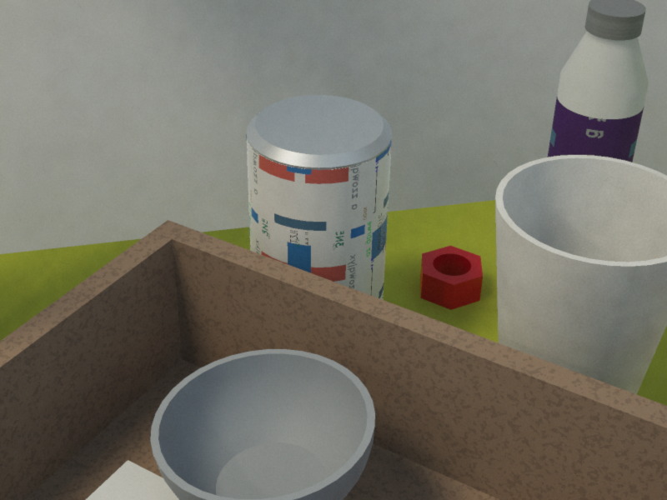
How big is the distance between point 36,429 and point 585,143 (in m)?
0.330

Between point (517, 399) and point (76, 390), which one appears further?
point (76, 390)

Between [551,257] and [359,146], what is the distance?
97 mm

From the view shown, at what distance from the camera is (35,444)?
429mm

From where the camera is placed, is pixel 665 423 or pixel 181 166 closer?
pixel 665 423

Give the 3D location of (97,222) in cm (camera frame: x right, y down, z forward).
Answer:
(-21.2, -2.5, 92.5)

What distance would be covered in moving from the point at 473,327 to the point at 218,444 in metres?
0.173

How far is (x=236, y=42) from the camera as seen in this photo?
0.859 m

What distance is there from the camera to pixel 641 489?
394mm

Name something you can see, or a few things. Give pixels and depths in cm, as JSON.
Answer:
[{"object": "bowl", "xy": [264, 429], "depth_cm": 43.0}, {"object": "can", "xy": [321, 188], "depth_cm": 44.5}]

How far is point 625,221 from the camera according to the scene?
1.562 ft

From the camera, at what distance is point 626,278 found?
0.404 metres

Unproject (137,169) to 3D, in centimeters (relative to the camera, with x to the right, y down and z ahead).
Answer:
(-17.2, -7.1, 90.4)

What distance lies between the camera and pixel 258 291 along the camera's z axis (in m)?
0.455

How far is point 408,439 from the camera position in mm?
450

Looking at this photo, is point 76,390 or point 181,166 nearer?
point 76,390

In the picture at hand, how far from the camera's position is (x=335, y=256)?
466 mm

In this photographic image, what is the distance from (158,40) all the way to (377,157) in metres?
0.444
